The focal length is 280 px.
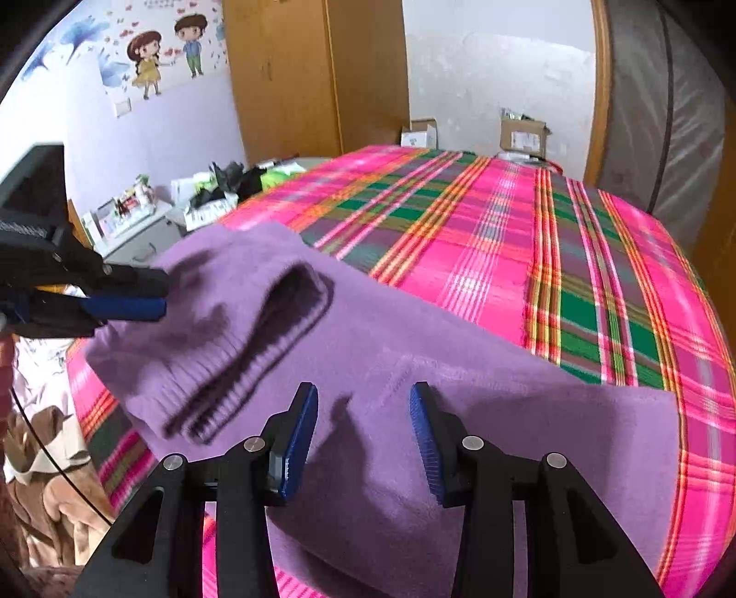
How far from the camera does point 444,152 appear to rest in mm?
538

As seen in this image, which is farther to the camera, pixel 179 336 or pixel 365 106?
pixel 365 106

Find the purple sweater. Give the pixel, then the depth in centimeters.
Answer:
(460, 368), 14.5 centimeters

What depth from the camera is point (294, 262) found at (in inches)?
6.42

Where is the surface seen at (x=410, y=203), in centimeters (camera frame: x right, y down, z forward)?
(5.3, -14.0, 33.5)

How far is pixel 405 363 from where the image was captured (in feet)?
0.508

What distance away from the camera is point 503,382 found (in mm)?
131

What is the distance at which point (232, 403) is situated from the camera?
0.142m

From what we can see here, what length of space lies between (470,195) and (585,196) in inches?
10.25

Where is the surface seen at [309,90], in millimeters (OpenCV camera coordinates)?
(-239, -936, 894)

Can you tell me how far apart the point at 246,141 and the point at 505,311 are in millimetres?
1752

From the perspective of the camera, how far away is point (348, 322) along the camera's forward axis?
0.593 feet

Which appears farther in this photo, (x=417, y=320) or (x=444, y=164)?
(x=444, y=164)

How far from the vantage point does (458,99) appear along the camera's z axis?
1.045 meters

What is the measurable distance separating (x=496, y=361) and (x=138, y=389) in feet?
0.706

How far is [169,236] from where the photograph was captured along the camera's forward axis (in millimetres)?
911

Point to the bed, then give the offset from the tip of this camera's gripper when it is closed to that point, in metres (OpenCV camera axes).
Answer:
[574, 257], offset (0.217, -0.098, 0.107)

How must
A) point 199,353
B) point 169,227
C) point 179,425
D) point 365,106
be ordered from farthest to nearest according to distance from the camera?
point 365,106
point 169,227
point 199,353
point 179,425

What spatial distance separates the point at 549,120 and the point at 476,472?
1.419 metres
